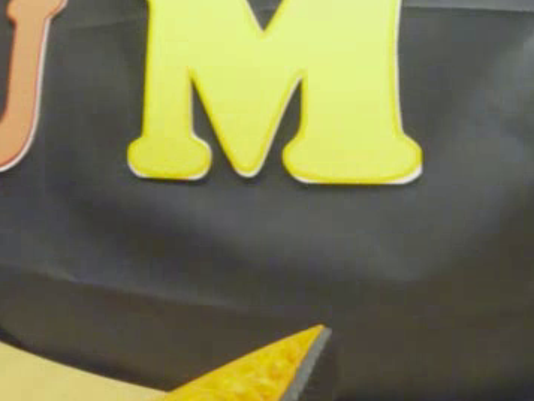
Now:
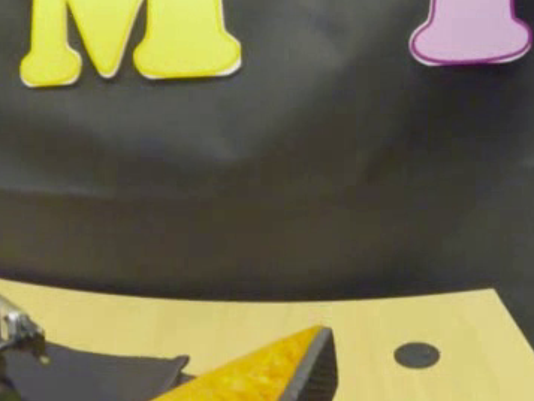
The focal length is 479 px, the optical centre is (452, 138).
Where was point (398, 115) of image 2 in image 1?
out of view
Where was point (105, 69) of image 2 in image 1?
[244, 166]
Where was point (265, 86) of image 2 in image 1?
[447, 198]
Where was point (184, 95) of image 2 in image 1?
[346, 203]
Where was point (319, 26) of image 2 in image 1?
[511, 130]
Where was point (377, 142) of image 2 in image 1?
out of view
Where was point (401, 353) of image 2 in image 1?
out of view
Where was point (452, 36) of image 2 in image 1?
out of view
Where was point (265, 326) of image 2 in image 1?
out of view
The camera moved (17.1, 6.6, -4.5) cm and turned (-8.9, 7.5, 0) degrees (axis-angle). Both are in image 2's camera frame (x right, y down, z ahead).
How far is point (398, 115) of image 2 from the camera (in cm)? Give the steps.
Match in image 1: out of view, so can't triangulate
Estimated depth ≈ 64.3 cm
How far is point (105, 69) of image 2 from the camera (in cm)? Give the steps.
Match in image 1: (244, 166)
Lens distortion: too large to triangulate
Estimated depth ≈ 53.1 cm
